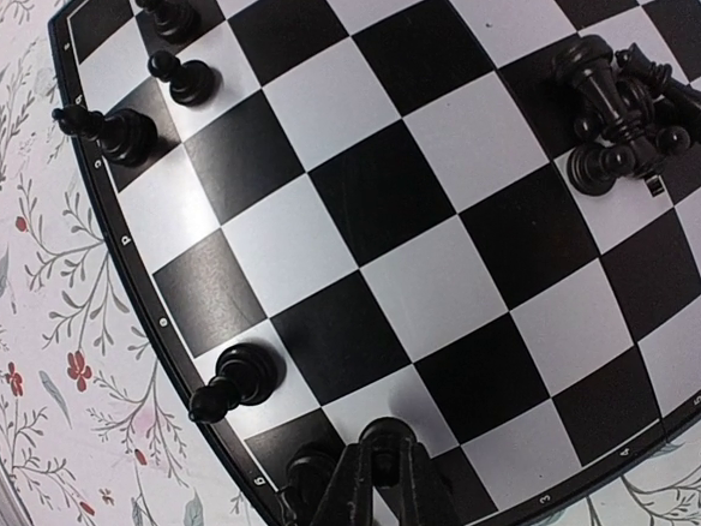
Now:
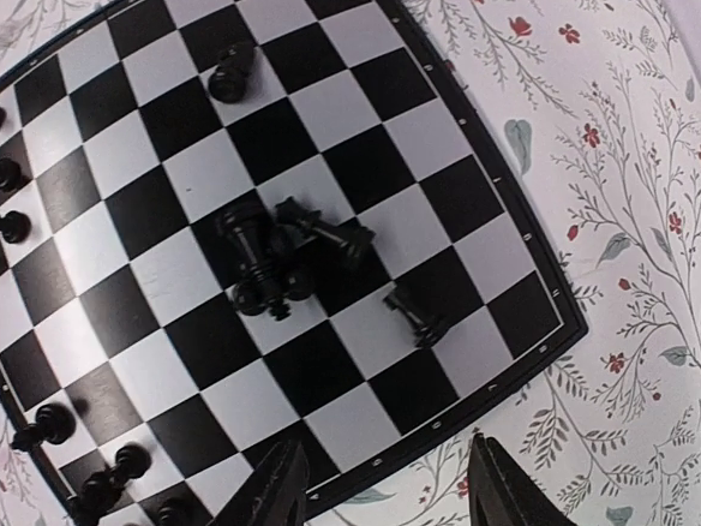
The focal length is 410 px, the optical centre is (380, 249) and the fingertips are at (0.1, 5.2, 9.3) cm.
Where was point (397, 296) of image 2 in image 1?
out of view
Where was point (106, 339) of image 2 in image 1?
[357, 234]
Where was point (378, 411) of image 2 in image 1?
out of view
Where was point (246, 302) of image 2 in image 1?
[625, 162]
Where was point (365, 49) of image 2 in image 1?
out of view
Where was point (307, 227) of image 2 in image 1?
[660, 83]
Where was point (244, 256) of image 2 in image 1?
[599, 107]
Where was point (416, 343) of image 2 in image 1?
out of view
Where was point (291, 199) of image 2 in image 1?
[635, 47]
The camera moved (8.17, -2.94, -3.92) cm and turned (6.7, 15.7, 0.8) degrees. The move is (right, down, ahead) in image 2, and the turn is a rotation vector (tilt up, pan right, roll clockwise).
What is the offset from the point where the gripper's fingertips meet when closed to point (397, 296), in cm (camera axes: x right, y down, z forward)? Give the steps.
Match in image 1: out of view, so can't triangulate
Depth ≈ 16.7 cm
Right of the camera = (x - centre x) · depth / focal length = (397 - 380) · 16.7 / 410 = 0.7 cm
Down from the camera = (y - centre y) · depth / focal length = (296 - 249) · 16.7 / 410 = 1.9 cm
Offset = (right, down, depth) - fingertips = (0.7, 1.9, 16.7) - (0.1, 5.2, 9.3) = (0.6, -3.3, 7.4) cm
Between the fingers? no
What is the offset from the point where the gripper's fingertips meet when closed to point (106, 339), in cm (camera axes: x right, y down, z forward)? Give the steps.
Match in image 1: (357, 234)
Lens distortion: too large to triangulate
Depth ≈ 14.8 cm
Right of the camera ≈ -11.9 cm
Down from the camera ≈ 3.9 cm
Offset = (right, down, depth) - fingertips = (-11.9, 3.9, 14.8) - (0.1, 5.2, 9.3) = (-12.0, -1.3, 5.5) cm
Between the fingers? no
